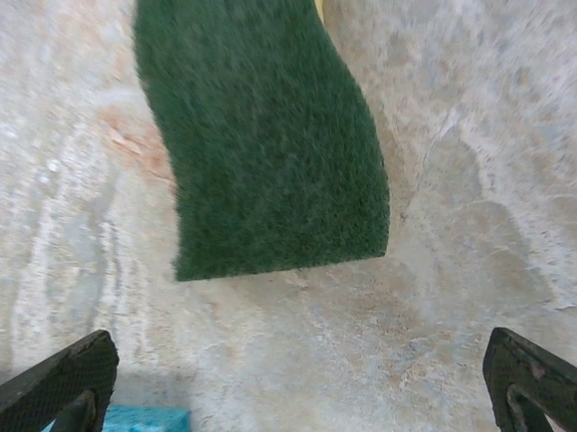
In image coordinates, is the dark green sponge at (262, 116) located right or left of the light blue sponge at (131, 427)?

Right.

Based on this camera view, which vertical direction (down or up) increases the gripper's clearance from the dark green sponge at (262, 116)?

Down.

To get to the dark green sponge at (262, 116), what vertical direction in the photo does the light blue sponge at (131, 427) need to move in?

Up.

